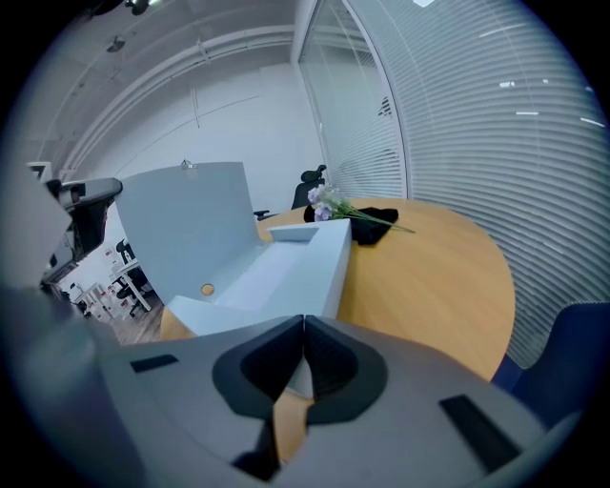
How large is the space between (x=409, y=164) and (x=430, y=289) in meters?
0.659

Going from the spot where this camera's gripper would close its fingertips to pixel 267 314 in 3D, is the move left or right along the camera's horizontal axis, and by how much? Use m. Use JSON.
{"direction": "left", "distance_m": 0.033}

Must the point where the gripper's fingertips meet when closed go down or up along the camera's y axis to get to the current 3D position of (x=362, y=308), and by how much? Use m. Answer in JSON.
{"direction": "down", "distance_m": 0.032}

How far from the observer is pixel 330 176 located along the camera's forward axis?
1519 millimetres

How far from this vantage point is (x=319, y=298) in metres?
0.138

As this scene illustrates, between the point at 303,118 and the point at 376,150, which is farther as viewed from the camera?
the point at 303,118

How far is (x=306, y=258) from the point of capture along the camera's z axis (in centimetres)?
20.5

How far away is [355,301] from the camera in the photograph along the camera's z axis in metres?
0.183

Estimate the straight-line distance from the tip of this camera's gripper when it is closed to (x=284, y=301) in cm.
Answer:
3.7

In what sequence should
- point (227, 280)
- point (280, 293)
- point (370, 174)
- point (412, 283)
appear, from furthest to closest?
point (370, 174)
point (227, 280)
point (412, 283)
point (280, 293)

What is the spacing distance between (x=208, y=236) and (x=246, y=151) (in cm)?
165.4

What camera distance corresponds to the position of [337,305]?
177 millimetres

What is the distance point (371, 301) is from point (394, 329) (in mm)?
49

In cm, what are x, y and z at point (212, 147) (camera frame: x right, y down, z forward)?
(-114.9, -115.8, 134.6)

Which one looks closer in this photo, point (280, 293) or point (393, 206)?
point (280, 293)

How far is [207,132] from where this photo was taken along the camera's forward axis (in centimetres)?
127.0

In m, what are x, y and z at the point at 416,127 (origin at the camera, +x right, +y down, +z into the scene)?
(0.463, -0.497, 0.423)

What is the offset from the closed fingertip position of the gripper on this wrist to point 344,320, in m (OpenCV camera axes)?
(0.052, 0.042, 0.055)

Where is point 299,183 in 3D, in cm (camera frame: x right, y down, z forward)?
(-8.9, -68.0, 155.3)

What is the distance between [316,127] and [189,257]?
1777mm

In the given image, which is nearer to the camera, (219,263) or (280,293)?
(280,293)

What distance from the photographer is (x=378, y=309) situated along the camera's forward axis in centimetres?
16.3

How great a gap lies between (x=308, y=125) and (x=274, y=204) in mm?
1035

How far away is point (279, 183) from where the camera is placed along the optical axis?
5.315ft

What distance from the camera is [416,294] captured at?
16.4 cm

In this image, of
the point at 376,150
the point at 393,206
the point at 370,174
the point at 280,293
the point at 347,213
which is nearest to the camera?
the point at 280,293

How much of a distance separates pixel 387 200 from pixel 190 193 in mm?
768
